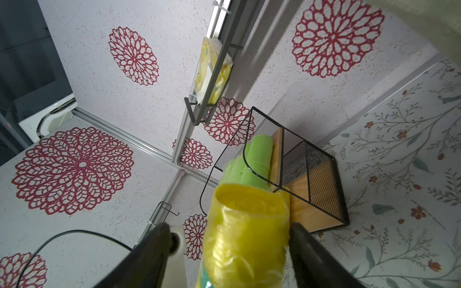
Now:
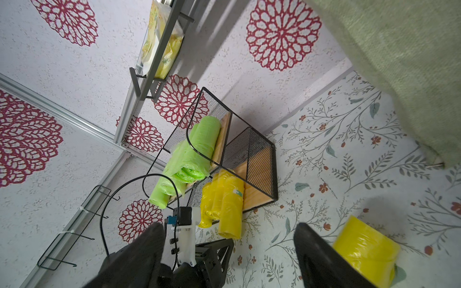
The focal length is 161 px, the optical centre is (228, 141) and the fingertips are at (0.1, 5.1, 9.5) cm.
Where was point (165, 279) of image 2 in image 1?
out of view
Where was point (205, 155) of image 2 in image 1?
[263, 176]
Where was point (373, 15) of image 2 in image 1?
out of view
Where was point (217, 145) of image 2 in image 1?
[272, 164]
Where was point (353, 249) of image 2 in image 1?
out of view
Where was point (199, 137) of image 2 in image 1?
[254, 157]
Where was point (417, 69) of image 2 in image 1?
out of view
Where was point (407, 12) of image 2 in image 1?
out of view
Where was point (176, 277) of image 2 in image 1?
out of view
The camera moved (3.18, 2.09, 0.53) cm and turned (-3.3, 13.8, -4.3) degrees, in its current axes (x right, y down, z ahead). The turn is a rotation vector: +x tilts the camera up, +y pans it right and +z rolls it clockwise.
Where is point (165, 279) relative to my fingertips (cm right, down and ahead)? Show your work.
Same point in image 1: out of view, so can't triangulate
Depth by eye: about 21.9 cm
Right of the camera: about -8.6 cm
Down from the camera: about 17.5 cm
From the fingertips = (right, down, depth) - fingertips = (-8.6, 17.5, 21.9) - (0.1, 5.1, 9.5) = (-8.7, 12.4, 12.4) cm
Would the fingertips close on that exact spot? no
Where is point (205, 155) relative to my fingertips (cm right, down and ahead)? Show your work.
Same point in image 1: (263, 176)
Lens distortion: small
Corrected for the turn = (263, 176) rotated by (3.3, -13.8, 4.3) degrees = (221, 167)
Shift in x = 221 - 205 = 16 px
Pixels from centre = 221 - 228 = -7 px
Depth = (focal length * move right - pixels from centre * move ahead) / shift = (161 * 3.18 - (-7) * 0.53) / 16 = (511.98 - (-3.71)) / 16 = 515.69 / 16 = 32.2 cm
Right of the camera = (x - centre x) * depth / focal length = (205 - 228) * 32.2 / 161 = -4.6 cm
Down from the camera = (y - centre y) * depth / focal length = (155 - 141) * 32.2 / 161 = 2.8 cm
From the fingertips = (right, down, depth) - fingertips = (-4.6, 2.8, 32.2) - (0.1, 5.1, 9.5) = (-4.7, -2.3, 22.7) cm
Would the fingertips close on that exact spot? no
